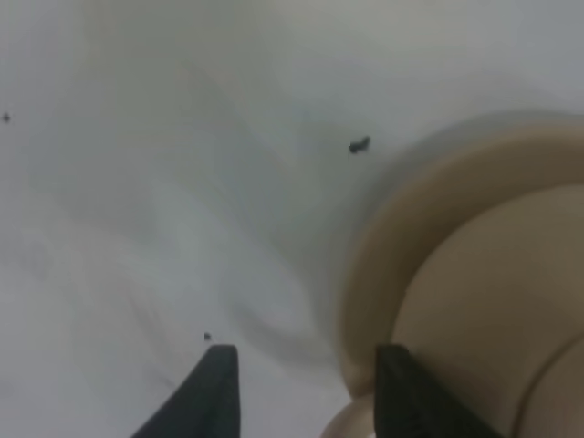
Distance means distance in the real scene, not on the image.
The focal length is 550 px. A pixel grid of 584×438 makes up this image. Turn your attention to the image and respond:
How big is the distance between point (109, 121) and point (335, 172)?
64 mm

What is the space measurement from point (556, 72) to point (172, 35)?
102 millimetres

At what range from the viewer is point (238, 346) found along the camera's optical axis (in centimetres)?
17.0

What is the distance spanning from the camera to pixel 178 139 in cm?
15.3

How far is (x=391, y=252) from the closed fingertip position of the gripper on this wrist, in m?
0.044

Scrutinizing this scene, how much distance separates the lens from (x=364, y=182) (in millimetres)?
156

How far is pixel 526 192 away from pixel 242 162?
7.6 centimetres

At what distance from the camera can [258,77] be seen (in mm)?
149

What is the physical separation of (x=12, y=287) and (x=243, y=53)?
96 millimetres

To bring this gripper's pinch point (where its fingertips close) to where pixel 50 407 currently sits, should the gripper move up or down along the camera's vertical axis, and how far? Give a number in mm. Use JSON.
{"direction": "down", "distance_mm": 28}

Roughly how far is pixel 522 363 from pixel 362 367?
5.9 cm

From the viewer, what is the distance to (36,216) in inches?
6.26

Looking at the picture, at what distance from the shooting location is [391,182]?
0.512 ft

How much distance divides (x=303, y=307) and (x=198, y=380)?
7.0 centimetres

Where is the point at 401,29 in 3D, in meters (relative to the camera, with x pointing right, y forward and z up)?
(0.028, 0.146, 0.051)

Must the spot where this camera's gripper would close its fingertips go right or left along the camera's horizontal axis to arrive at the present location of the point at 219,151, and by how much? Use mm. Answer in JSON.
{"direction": "left", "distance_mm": 25}

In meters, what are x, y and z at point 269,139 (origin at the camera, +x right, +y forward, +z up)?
(-0.007, 0.153, 0.023)

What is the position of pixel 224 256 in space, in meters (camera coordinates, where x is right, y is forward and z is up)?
(-0.021, 0.162, -0.010)

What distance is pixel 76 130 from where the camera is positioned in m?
0.153

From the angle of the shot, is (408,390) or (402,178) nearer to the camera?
(408,390)

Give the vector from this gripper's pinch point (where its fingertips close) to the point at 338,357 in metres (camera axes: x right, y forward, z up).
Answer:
(0.009, 0.042, -0.010)

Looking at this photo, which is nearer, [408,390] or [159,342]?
[408,390]

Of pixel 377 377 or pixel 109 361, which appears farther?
pixel 109 361

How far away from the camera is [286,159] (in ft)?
0.507

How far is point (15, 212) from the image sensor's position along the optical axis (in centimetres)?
15.9
